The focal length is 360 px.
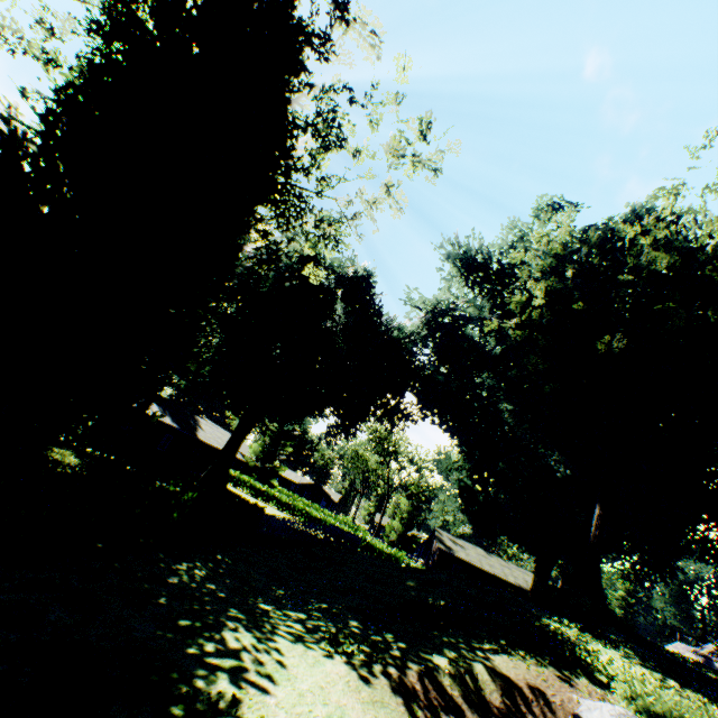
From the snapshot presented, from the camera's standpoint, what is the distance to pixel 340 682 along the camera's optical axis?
677 centimetres

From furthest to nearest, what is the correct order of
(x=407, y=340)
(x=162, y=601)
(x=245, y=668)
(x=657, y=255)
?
(x=407, y=340), (x=657, y=255), (x=162, y=601), (x=245, y=668)

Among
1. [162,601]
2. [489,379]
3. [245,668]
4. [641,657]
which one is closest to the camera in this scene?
[245,668]

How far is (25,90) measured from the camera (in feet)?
37.3

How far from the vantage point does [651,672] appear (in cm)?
1204

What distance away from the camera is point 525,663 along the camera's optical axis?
10.6 metres

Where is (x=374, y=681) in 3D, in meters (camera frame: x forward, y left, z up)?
(7.23, -0.31, -6.50)

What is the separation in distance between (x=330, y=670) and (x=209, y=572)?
6564 millimetres

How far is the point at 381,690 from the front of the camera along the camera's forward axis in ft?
23.0

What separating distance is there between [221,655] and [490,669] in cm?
744

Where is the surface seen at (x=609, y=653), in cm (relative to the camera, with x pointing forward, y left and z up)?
(1290, -901, -1058)

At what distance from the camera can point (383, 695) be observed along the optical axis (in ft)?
22.5

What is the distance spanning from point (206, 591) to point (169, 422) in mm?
27690

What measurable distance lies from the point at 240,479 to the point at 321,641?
44.0 meters

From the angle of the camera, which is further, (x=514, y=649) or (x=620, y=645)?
(x=620, y=645)

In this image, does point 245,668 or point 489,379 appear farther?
point 489,379

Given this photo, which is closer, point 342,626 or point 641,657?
point 342,626

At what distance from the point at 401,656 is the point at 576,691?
17.6ft

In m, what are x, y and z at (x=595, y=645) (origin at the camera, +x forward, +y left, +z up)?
(13.38, -8.80, -10.68)

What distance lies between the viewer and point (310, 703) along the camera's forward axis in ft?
19.0

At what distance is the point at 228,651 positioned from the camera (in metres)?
6.70

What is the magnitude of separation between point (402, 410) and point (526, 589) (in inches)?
1111

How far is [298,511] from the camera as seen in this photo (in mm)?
47531
